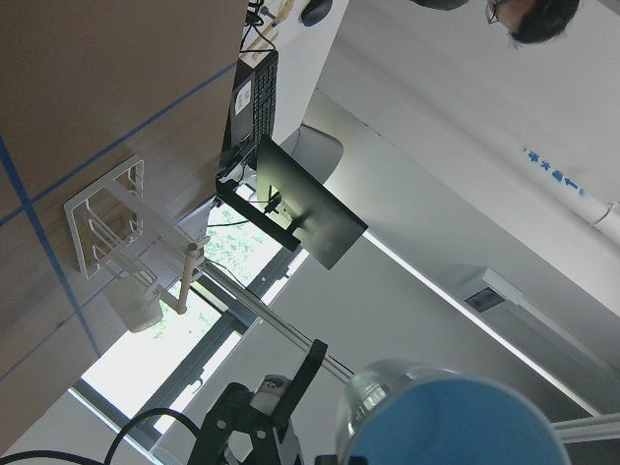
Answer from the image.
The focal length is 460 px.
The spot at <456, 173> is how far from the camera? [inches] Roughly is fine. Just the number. 93
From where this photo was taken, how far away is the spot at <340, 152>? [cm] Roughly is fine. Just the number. 235
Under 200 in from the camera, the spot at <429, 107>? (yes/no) Yes.
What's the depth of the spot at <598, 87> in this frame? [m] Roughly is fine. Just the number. 2.26
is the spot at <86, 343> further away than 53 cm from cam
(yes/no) Yes.
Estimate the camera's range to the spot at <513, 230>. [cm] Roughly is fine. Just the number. 230
